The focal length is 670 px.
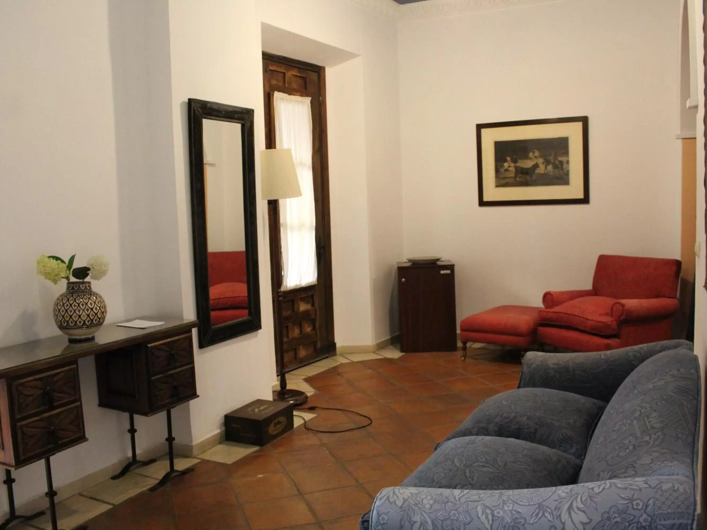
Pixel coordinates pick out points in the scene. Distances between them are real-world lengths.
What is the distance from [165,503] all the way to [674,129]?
17.7 feet

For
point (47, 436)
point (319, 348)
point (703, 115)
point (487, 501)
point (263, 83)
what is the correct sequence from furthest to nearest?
point (319, 348) → point (263, 83) → point (47, 436) → point (703, 115) → point (487, 501)

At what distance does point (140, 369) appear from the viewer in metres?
3.52

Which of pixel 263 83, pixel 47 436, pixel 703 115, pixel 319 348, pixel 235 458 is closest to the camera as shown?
pixel 703 115

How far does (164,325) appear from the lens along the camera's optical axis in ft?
12.1

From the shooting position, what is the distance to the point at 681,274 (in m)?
6.12

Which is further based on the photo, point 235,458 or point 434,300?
point 434,300

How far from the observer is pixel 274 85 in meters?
5.79

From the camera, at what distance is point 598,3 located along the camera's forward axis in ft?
20.8

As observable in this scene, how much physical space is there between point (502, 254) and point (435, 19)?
98.3 inches

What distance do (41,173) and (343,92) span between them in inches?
140

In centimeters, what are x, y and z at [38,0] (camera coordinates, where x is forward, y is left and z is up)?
(337, 160, 134)

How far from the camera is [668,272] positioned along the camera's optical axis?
225 inches

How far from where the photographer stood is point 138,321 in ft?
12.4

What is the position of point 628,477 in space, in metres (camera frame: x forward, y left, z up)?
(1.58, -0.64, -0.50)

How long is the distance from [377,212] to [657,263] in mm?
2563

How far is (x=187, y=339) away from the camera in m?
3.76

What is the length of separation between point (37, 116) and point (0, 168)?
36 cm

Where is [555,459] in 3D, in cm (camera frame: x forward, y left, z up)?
(239, -71, -69)

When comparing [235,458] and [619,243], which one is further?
[619,243]

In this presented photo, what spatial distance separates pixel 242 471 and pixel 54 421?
1.19 m

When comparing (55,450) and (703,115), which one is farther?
(55,450)

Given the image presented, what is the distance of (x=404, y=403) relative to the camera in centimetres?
498
